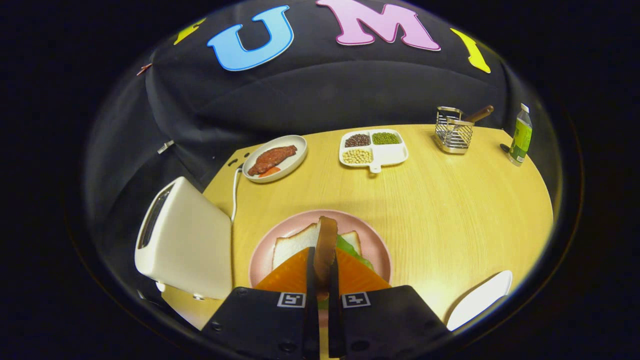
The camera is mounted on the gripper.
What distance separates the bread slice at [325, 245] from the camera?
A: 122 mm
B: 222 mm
A
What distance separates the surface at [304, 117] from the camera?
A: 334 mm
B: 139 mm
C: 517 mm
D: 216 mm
C
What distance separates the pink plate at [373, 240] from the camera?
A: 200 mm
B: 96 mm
A
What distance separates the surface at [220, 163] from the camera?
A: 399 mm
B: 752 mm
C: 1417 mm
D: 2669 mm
B
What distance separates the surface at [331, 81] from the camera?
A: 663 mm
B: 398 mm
B
